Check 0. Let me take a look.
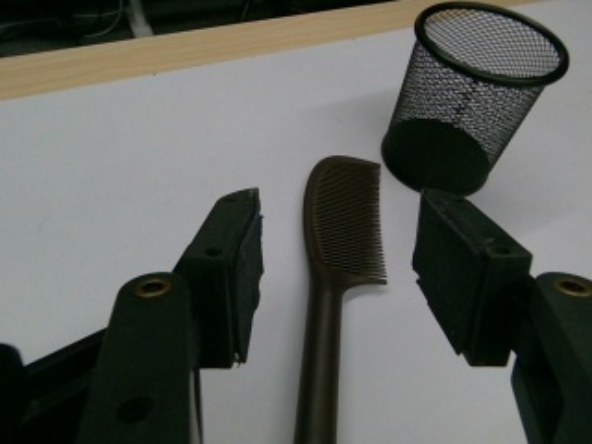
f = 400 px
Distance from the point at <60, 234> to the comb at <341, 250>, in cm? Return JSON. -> {"estimate_cm": 16.6}
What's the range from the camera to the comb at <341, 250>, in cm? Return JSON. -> {"estimate_cm": 23.9}
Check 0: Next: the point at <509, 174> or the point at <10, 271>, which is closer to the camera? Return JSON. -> {"estimate": "point at <10, 271>"}
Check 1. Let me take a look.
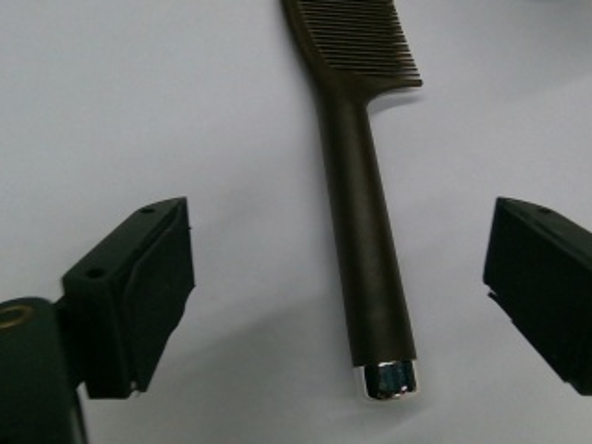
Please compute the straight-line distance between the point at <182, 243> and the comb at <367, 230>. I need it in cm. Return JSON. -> {"estimate_cm": 5.9}
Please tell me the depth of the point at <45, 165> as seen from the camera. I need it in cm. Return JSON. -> {"estimate_cm": 14.6}
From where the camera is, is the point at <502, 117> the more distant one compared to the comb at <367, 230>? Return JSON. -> {"estimate": true}
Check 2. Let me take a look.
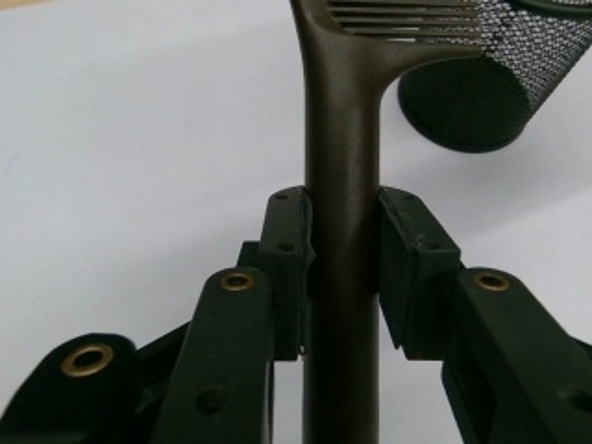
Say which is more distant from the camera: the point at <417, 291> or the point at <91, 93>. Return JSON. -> {"estimate": "point at <91, 93>"}
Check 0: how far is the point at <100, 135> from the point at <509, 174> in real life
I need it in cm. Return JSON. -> {"estimate_cm": 30.7}
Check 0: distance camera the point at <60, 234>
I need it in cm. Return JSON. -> {"estimate_cm": 24.2}
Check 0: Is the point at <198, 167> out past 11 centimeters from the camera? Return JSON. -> {"estimate": true}
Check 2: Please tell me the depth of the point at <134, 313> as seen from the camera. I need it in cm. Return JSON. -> {"estimate_cm": 19.3}
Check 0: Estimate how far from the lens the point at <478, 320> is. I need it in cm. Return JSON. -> {"estimate_cm": 8.0}
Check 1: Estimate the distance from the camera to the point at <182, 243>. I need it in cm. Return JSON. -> {"estimate_cm": 9.5}
